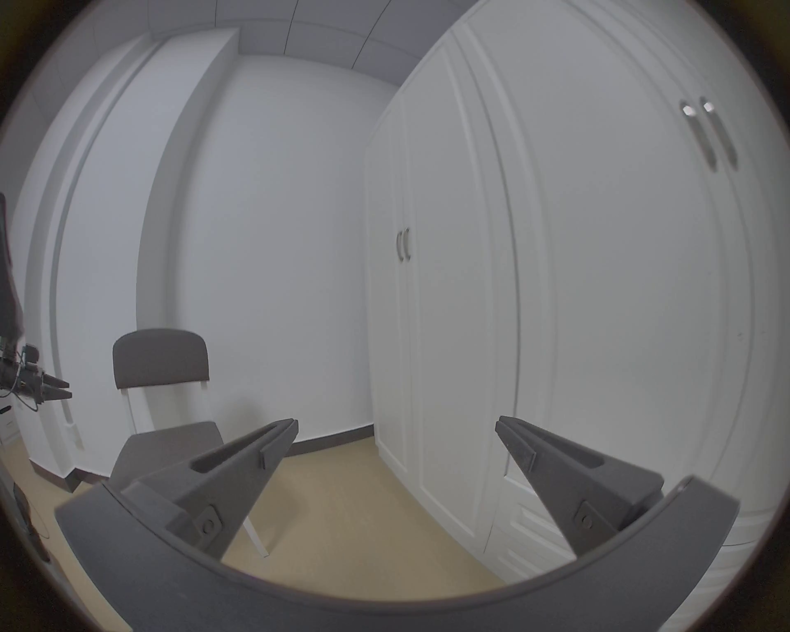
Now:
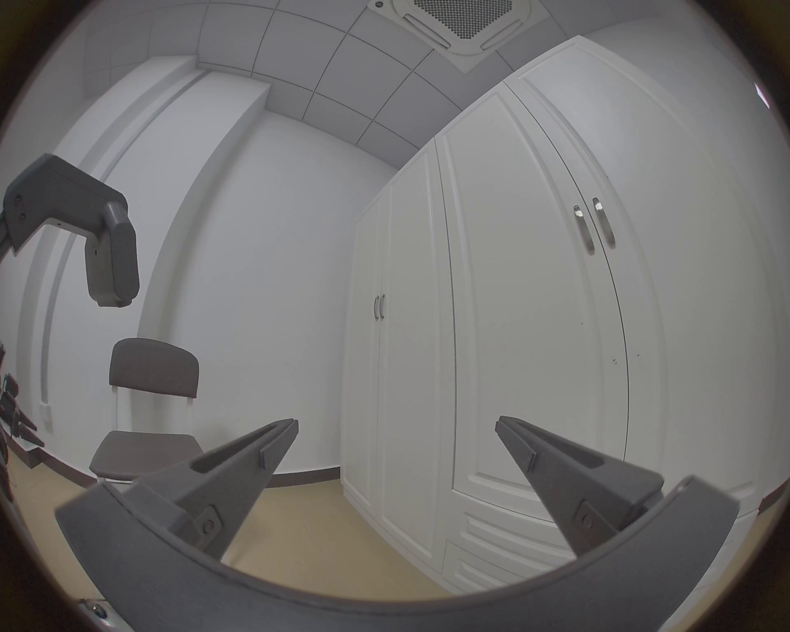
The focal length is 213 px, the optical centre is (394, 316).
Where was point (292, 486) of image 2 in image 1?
[326, 448]
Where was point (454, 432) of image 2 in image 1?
[514, 411]
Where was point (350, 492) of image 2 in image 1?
[386, 455]
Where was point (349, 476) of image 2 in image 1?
[384, 437]
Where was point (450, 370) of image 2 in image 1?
[511, 329]
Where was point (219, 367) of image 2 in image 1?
[232, 338]
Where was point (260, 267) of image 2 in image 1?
[258, 220]
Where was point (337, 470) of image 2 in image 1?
[371, 429]
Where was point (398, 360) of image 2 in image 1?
[433, 312]
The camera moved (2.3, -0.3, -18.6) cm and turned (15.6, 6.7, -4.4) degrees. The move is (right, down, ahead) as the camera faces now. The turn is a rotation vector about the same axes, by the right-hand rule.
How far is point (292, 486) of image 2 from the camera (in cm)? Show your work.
In image 1: (326, 448)
Lens distortion: too large to triangulate
Depth ~ 102.1 cm
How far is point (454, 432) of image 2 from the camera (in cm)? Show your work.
In image 1: (514, 411)
Lens distortion: too large to triangulate
Depth ~ 52.2 cm
